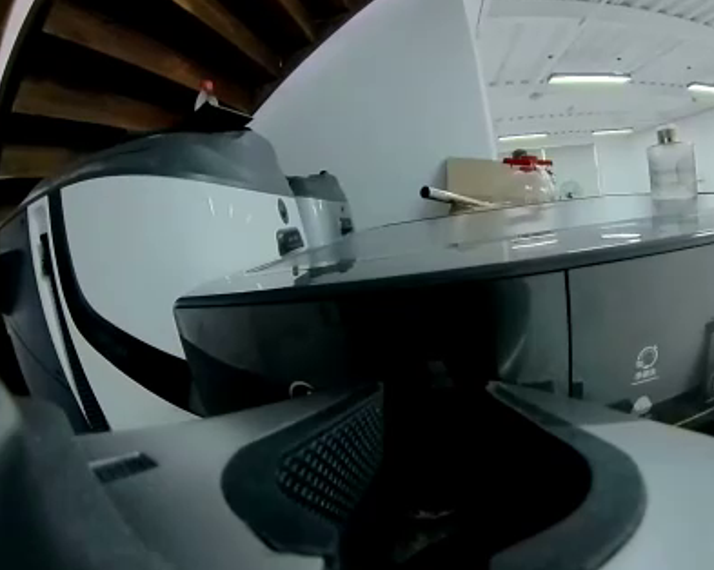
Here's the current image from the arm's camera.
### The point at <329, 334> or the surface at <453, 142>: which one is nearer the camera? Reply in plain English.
Between the point at <329, 334> and the surface at <453, 142>, the lens is nearest to the point at <329, 334>.

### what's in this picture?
A wide-angle indoor view of white and dark machines beside a glossy dark surface, with a clear bottle, a jar with red on top and a few other items on it.

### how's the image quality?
Soft and a bit dim, with wide-angle distortion.

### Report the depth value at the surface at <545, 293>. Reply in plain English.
The depth of the surface at <545, 293> is 0.08 m.

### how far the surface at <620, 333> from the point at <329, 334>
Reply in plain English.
The actual distance between the surface at <620, 333> and the point at <329, 334> is close to 0.11 m.

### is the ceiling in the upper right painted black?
No, the ceiling there is white.

